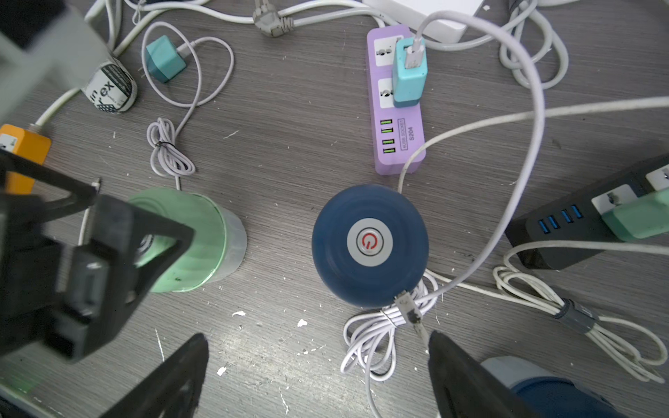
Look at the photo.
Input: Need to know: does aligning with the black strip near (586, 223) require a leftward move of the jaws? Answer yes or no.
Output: no
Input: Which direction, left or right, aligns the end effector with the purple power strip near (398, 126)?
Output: I'd say right.
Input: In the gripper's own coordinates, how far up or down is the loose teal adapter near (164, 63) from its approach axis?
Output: The gripper should go 11.3 cm up.
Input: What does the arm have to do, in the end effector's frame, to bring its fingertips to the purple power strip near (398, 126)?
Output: The gripper should go 7.9 cm right, 5.2 cm up and 20.0 cm forward.
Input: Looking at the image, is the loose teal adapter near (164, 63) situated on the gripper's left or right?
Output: Easy: left.
